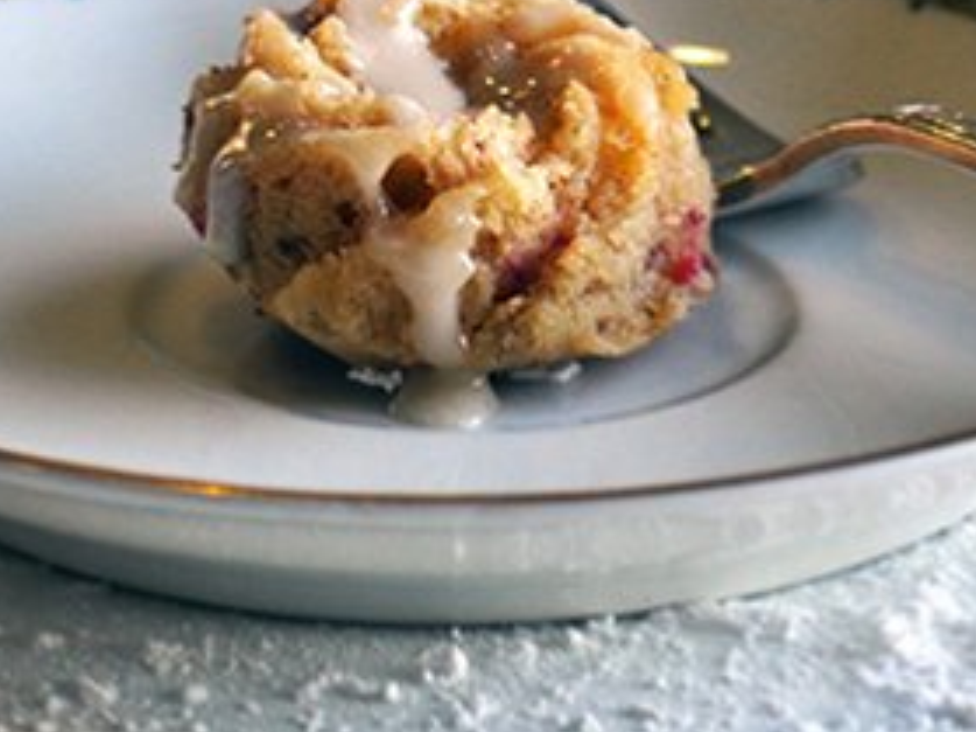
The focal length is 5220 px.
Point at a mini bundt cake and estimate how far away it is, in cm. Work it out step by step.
Location: (449, 173)
Endpoints: (183, 131), (708, 215)
Size in the image = √((708 − 183)² + (215 − 131)²) = 532 px
Real size ≈ 4.4 cm
Depth = focal length × real size ÷ size in the image = 5220 × 4.4 ÷ 532 = 43.2 cm
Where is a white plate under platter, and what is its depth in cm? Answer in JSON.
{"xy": [288, 481], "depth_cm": 41.7}
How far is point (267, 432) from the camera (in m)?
0.43
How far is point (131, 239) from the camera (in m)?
0.46
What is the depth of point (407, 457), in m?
0.42
